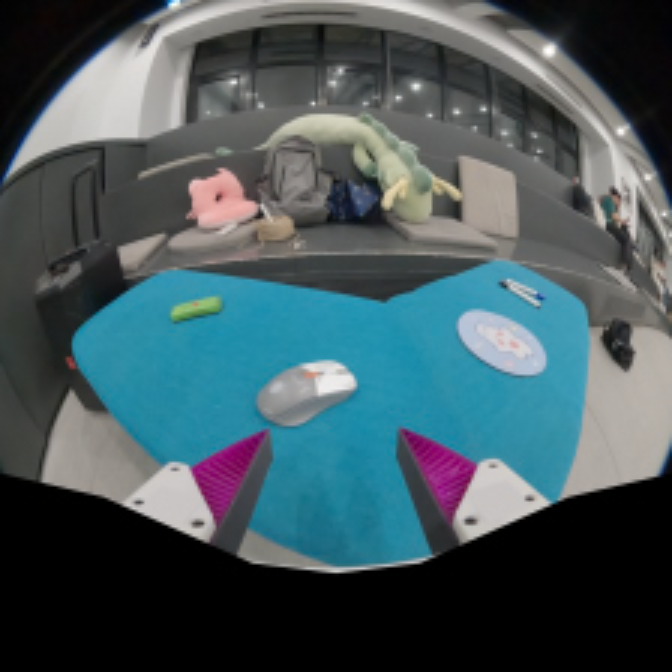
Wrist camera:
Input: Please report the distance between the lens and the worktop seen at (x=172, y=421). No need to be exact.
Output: The distance from the camera to the worktop seen at (x=172, y=421) is 0.28 m.
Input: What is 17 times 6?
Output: 17 times 6 is 102.
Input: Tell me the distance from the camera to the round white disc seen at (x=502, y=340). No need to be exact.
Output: From the lens, the round white disc seen at (x=502, y=340) is about 0.43 m away.
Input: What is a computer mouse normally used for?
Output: It is used to move the pointer and click on things on a computer screen.
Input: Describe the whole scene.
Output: A blue-topped surface in an indoor lounge area holds a grey and white mouse, a small green item, a round pale mat and some pens. Behind it, a grey bench holds a backpack, a pink plush item and a long green plush toy. Dark windows with light reflections line the back, and a black suitcase stands on the left.
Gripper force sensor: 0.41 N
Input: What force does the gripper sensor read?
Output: The gripper force sensor reads 0.41 N.
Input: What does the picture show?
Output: A gripper with two magenta-lined fingers faces a blue surface holding a computer mouse and a few small items, with cushioned seating behind it.
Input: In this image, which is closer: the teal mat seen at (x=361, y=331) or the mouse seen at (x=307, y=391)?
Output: Comparing the teal mat seen at (x=361, y=331) and the mouse seen at (x=307, y=391), the smaller distance from the camera belongs to the mouse.
